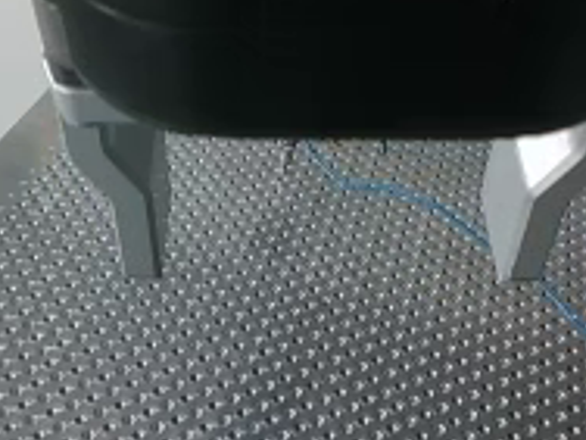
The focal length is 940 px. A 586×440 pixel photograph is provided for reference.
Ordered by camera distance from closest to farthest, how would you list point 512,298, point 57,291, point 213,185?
point 57,291 → point 512,298 → point 213,185

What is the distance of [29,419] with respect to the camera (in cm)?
61.7

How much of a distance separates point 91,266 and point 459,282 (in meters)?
0.297

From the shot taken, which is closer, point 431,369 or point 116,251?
point 431,369

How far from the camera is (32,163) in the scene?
845 millimetres

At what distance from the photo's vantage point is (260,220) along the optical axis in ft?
2.672

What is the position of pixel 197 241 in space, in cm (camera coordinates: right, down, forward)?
(-7.9, 1.8, 78.2)

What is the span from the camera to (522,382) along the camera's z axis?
2.273 ft

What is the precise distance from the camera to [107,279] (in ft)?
2.402

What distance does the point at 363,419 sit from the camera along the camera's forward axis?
2.129ft

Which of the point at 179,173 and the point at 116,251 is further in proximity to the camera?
the point at 179,173

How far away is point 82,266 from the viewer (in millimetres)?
743

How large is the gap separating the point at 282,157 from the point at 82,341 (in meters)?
0.298

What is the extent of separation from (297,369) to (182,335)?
89mm

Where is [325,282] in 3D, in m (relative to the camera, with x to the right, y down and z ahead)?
(0.026, 0.050, 0.759)

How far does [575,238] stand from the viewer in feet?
2.757

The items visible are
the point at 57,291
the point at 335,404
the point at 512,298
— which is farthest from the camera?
the point at 512,298

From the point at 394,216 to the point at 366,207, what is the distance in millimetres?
27

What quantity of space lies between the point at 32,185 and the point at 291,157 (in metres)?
0.240

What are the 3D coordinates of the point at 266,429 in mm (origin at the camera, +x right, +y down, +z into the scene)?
(-18, 139, 633)

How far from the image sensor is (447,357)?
0.706 meters

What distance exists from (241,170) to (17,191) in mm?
202

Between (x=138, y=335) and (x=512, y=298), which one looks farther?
(x=512, y=298)
